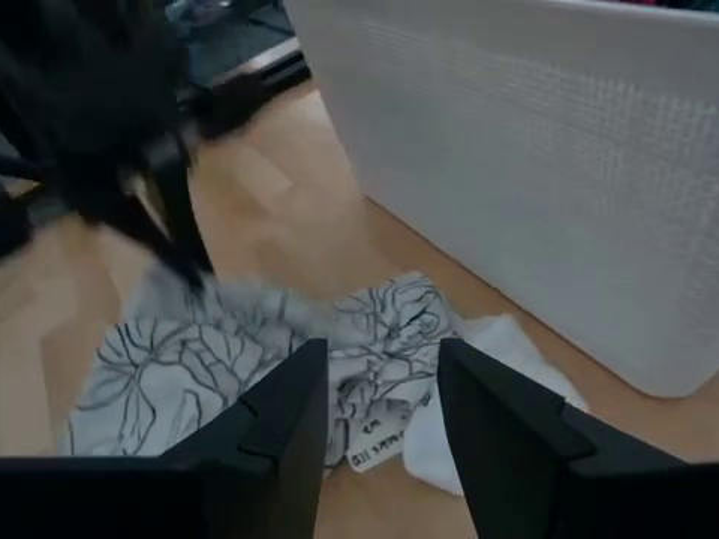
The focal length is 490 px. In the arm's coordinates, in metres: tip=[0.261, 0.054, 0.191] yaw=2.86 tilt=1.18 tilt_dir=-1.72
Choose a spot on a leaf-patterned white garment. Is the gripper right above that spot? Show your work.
Leaf-patterned white garment: pixel (193, 349)
Where the gripper would land: below the image
Error right in the image ≈ -0.148 m
Error up in the image ≈ 0.124 m
Image right, in the arm's axes = (cos(yaw), sin(yaw)) = (cos(2.86), sin(2.86)) = (-0.961, 0.278)
Image up, in the arm's axes = (-sin(yaw), cos(yaw)) = (-0.278, -0.961)
Move = error right × image right + error up × image up = -0.148 × (-0.961, 0.278) + 0.124 × (-0.278, -0.961) = (0.108, -0.160) m
Goal = tip + move = (0.261, 0.054) + (0.108, -0.160) = (0.369, -0.106) m
Distance to move = √(0.108² + (-0.160)²) = 0.193 m
Lined up (within 0.02 m)? 0.193 ≥ 0.02, so no
